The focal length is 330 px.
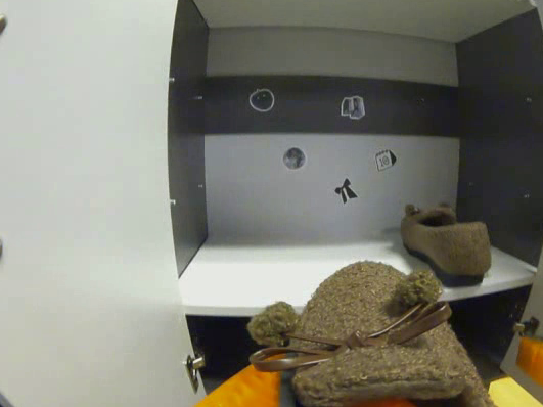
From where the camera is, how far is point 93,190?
17.9 centimetres

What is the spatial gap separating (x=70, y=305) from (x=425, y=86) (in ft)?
2.166

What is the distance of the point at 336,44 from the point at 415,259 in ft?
1.502

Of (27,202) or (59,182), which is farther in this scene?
(59,182)

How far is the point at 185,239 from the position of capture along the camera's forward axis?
0.455m

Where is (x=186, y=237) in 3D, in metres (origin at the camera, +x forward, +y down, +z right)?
(0.463, 0.057, -0.124)

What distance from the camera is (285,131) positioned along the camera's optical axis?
1.901 ft

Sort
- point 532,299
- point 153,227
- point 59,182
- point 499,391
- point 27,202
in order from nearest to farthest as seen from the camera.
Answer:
point 27,202 → point 59,182 → point 153,227 → point 532,299 → point 499,391

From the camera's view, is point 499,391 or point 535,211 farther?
point 499,391

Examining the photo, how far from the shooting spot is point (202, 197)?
580 mm

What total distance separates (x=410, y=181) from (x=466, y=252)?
11.57 inches

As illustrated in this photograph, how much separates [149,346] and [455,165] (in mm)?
630

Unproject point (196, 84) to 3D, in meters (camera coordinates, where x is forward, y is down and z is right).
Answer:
(0.496, -0.220, -0.126)

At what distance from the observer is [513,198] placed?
41.3 centimetres

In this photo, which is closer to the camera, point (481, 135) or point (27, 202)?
point (27, 202)

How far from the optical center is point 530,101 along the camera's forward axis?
34.9 centimetres

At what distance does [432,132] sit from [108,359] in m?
0.641

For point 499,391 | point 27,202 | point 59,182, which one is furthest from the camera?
point 499,391

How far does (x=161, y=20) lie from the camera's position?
25.1 centimetres

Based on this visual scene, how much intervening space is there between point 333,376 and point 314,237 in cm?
50.6

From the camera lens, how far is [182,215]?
44.2cm

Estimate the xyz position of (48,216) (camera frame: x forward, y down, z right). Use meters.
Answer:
(0.134, 0.008, -0.110)

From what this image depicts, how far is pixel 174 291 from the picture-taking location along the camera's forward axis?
31.4 cm
